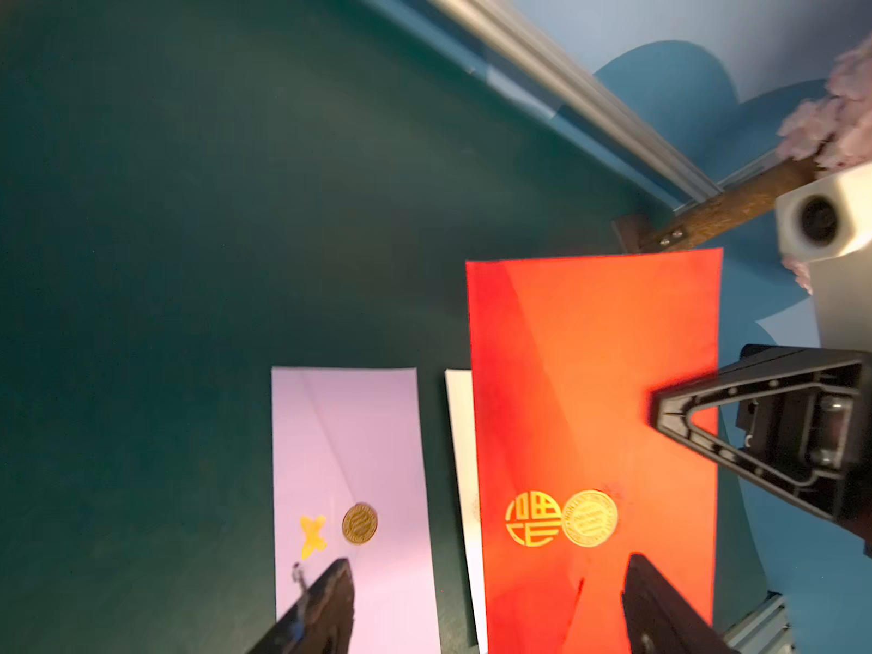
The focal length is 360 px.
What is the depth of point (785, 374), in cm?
14.1
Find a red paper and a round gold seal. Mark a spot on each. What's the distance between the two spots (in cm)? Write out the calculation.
Red paper: at (588, 332), depth ~ 14.7 cm
Round gold seal: at (588, 512), depth ~ 15.4 cm
Offset in the image plane ~ 7.0 cm
Depth offset = 15.4 - 14.7 = 0.7 cm
Total distance = sqrt(offset in the image plane**2 + depth offset**2) = sqrt(7.0**2 + 0.7**2) = 7.0 cm
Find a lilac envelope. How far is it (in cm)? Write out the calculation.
Location: (349, 453)
Opposite edges: (274, 512), (427, 509)
Span in pixels = sqrt((427 - 274)**2 + (512 - 509)**2) = 153 px
Physical span ~ 10.9 cm
Depth = focal length * physical span / span in pixels = 360 * 10.9 / 153 = 25.6 cm
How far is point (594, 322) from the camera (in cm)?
14.7
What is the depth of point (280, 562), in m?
0.234
